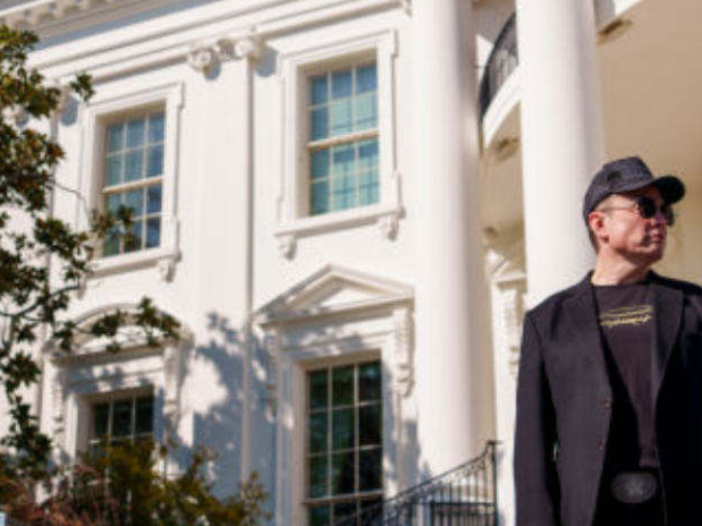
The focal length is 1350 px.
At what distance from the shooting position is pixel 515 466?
10.3 feet

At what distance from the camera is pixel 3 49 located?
47.1ft

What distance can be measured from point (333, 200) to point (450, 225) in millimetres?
3554

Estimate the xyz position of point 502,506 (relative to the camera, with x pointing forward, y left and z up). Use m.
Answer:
(12.87, -1.47, -2.36)

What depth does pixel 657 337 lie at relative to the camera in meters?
3.12

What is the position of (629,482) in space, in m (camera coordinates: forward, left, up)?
(2.96, -0.62, -0.49)

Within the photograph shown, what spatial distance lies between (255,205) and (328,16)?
2.94 meters

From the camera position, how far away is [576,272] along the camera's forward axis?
40.3ft

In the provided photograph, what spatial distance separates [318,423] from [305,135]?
430cm

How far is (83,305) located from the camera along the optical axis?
19.6 meters

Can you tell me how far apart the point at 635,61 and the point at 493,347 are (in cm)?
434

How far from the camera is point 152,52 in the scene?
20873mm

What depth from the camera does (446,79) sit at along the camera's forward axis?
16411 millimetres

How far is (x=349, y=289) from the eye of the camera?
17764 millimetres

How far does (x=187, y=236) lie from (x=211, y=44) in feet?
9.86

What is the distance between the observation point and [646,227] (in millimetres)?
3228

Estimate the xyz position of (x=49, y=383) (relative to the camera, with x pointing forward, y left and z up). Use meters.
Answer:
(19.30, 4.36, -1.75)
